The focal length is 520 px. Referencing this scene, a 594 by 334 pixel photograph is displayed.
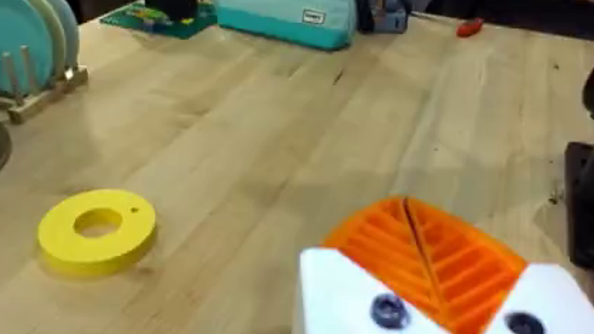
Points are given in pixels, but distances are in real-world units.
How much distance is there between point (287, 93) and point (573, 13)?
1545 mm

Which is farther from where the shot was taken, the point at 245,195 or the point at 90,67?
the point at 90,67

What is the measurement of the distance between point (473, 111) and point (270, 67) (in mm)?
268

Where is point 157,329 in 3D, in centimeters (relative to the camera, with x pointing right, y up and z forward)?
(-9.3, -10.8, 33.7)

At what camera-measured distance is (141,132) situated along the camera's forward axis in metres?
0.55

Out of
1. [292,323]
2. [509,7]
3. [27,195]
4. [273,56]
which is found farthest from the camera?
[509,7]

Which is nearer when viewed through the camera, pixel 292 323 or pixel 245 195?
pixel 292 323

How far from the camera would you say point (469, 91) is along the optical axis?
2.238 feet

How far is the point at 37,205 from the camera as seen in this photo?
0.43m

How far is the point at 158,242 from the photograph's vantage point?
40.6cm

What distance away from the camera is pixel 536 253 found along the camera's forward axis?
1.400 feet

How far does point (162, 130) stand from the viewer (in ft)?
1.81

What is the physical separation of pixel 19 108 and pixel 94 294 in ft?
0.93

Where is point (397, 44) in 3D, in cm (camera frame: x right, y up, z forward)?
(15.2, 18.6, 80.6)

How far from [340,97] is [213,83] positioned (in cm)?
16.0

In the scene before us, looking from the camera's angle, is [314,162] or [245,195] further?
[314,162]

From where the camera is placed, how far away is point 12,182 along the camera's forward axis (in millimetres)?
458

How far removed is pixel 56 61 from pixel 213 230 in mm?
294

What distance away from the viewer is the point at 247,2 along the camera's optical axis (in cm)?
78.9

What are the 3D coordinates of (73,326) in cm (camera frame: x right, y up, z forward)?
(-14.8, -10.6, 33.4)

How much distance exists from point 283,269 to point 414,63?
459 millimetres

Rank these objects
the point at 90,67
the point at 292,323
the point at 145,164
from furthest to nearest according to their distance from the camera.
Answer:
the point at 90,67 > the point at 145,164 > the point at 292,323

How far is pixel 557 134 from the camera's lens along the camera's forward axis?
0.60 m
